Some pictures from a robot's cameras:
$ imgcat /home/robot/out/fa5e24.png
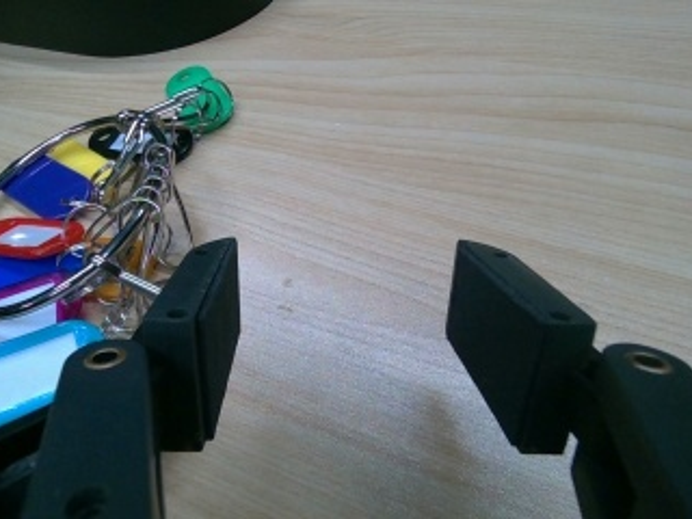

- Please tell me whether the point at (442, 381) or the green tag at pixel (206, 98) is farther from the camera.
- the green tag at pixel (206, 98)
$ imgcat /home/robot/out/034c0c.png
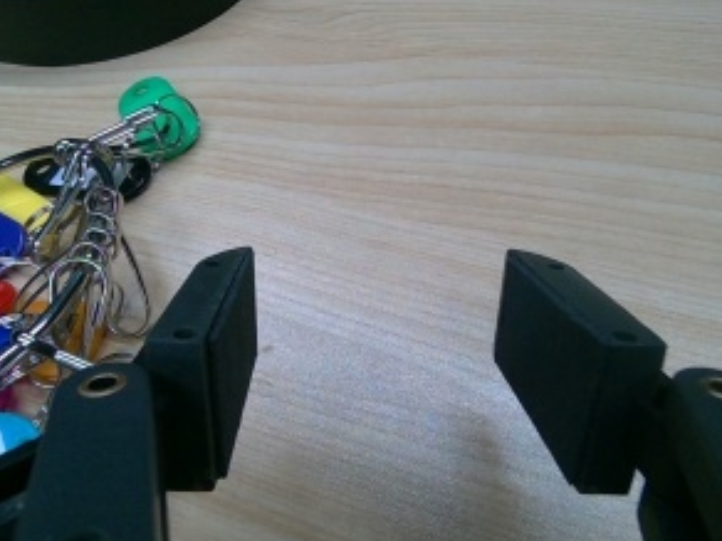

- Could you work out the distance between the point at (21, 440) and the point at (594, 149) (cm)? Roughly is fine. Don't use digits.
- eighteen centimetres
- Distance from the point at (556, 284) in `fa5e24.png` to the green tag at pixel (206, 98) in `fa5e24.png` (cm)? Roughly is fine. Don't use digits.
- fifteen centimetres
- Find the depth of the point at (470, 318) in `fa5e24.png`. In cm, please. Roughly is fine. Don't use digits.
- nine centimetres
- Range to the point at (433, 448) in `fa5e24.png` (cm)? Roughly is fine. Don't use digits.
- eleven centimetres
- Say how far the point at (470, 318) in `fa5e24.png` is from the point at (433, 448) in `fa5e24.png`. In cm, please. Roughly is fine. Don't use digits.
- four centimetres
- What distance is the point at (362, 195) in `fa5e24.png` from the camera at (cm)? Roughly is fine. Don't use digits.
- seventeen centimetres
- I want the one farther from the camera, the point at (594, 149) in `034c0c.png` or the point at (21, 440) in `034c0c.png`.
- the point at (594, 149) in `034c0c.png`
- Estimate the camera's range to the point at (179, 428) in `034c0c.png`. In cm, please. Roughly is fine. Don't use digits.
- seven centimetres
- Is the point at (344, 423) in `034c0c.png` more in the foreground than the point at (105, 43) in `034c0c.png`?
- yes
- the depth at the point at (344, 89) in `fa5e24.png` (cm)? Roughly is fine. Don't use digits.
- twenty centimetres
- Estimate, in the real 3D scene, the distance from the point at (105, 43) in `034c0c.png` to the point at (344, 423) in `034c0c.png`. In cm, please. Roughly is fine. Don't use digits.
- nineteen centimetres
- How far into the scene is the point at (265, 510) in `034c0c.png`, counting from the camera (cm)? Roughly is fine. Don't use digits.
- eleven centimetres
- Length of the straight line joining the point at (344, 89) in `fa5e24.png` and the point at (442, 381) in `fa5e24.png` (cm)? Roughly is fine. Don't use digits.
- fourteen centimetres
